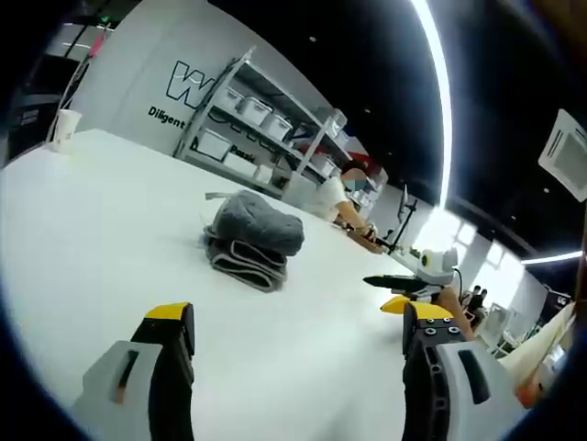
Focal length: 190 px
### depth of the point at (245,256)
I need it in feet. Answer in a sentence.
In this image, the depth of the point at (245,256) is roughly 0.8 feet.

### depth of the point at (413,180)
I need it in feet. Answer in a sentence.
In this image, the depth of the point at (413,180) is roughly 15.9 feet.

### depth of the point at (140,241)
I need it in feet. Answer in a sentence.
In this image, the depth of the point at (140,241) is roughly 0.6 feet.

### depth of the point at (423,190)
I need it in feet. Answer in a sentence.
In this image, the depth of the point at (423,190) is roughly 16.4 feet.

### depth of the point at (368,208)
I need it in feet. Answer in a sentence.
In this image, the depth of the point at (368,208) is roughly 15.9 feet.

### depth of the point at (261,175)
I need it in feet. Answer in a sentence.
In this image, the depth of the point at (261,175) is roughly 8.6 feet.

